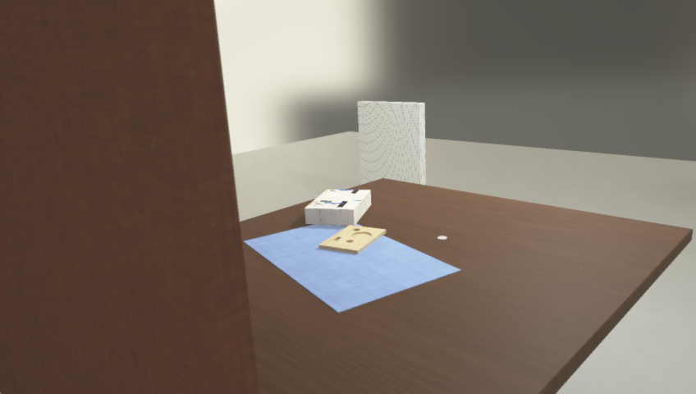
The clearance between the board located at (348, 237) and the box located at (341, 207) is 2 centimeters.
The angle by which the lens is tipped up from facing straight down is 75°.
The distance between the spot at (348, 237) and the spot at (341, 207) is 14 centimeters.
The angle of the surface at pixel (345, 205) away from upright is 89°.
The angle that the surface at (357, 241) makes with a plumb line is 87°.
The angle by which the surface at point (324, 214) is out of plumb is 0°.
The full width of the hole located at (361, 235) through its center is 5 centimeters.
